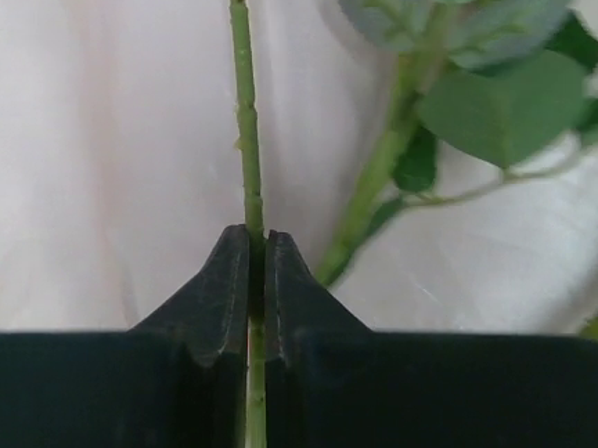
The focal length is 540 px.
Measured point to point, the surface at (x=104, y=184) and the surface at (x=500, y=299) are twelve centimetres apart.
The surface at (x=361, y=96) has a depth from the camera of fifteen centimetres.
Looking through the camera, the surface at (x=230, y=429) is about six centimetres away.
